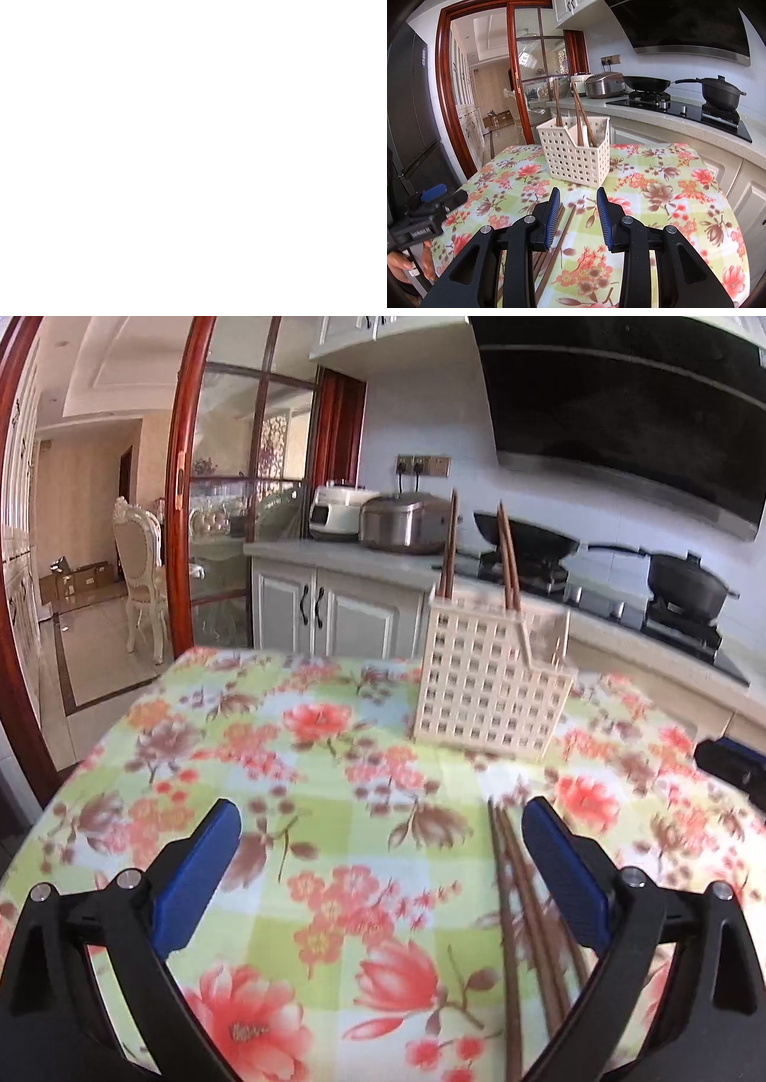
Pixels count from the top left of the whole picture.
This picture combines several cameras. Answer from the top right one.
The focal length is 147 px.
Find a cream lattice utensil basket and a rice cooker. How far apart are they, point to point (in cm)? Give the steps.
Cream lattice utensil basket: pixel (576, 154), depth ≈ 30.8 cm
Rice cooker: pixel (605, 85), depth ≈ 99.2 cm
Difference in the image plane ≈ 56.7 cm
Depth difference = 99.2 - 30.8 = 68.4 cm
Distance = √(difference in the image plane² + depth difference²) = √(56.7² + 68.4²) = 88.8 cm
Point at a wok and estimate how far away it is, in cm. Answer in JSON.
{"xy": [646, 83], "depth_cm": 65.8}
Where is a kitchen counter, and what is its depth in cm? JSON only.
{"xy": [647, 111], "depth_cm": 57.5}
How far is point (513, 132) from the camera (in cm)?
364.2
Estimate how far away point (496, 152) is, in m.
2.553
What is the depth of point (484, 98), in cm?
448.2
